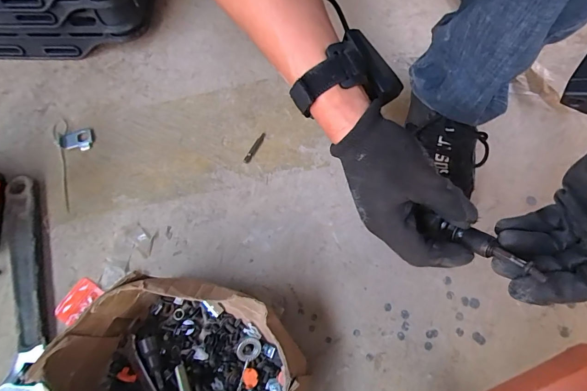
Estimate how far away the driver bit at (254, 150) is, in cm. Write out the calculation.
Endpoints: (265, 133), (245, 163)
Real span ≈ 4.9 cm
Apparent span = √((265 - 245)² + (163 - 133)²) = 36 px
Focal length ≈ 350 px
Distance from the camera = focal length · real span / apparent span = 350 · 4.9 / 36 = 47.6 cm
